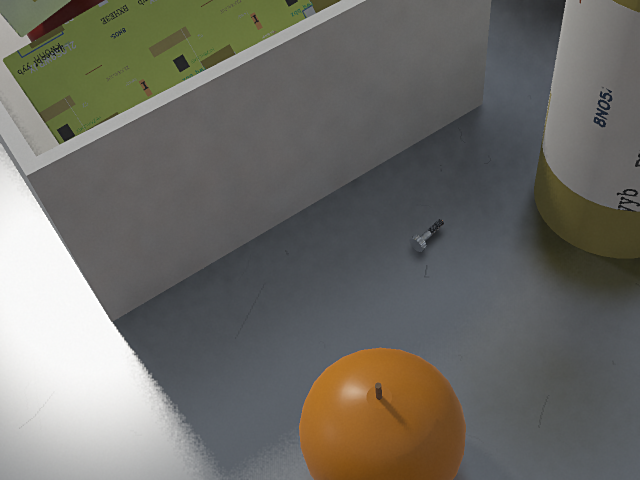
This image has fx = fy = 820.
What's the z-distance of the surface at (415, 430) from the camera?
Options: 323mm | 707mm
323mm
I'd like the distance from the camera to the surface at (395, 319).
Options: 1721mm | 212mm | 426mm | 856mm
426mm
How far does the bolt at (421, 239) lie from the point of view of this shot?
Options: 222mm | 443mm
443mm
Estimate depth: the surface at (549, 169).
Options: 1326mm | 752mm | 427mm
427mm
